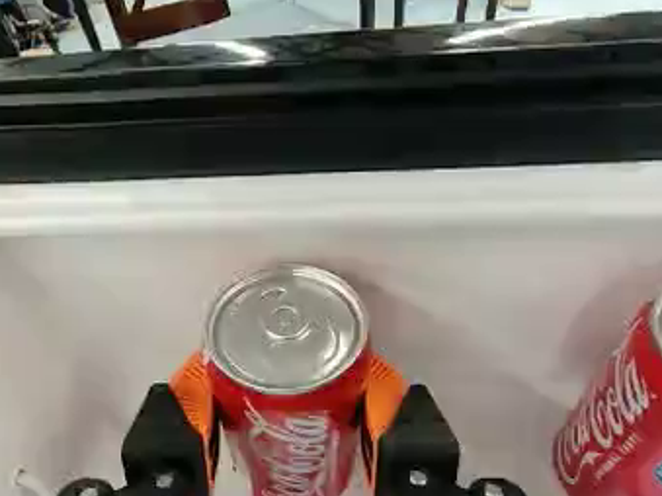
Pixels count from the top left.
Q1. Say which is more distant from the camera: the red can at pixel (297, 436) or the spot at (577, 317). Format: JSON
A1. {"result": "spot at (577, 317)"}

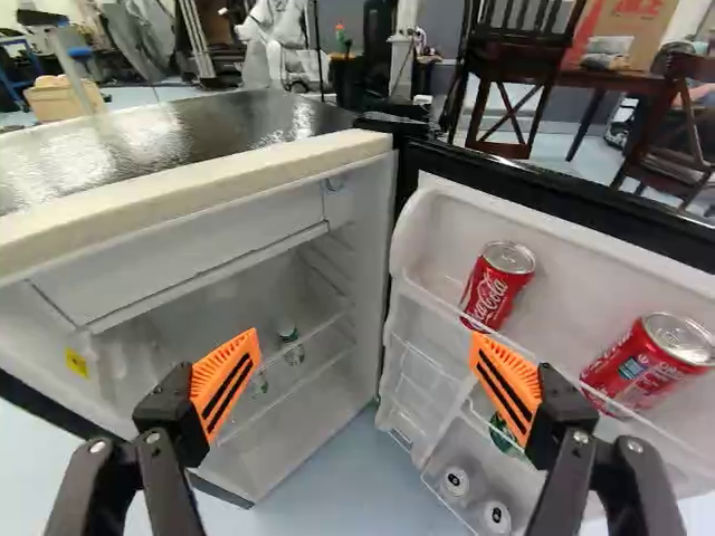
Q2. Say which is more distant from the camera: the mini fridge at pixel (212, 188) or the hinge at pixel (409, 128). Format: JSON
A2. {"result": "hinge"}

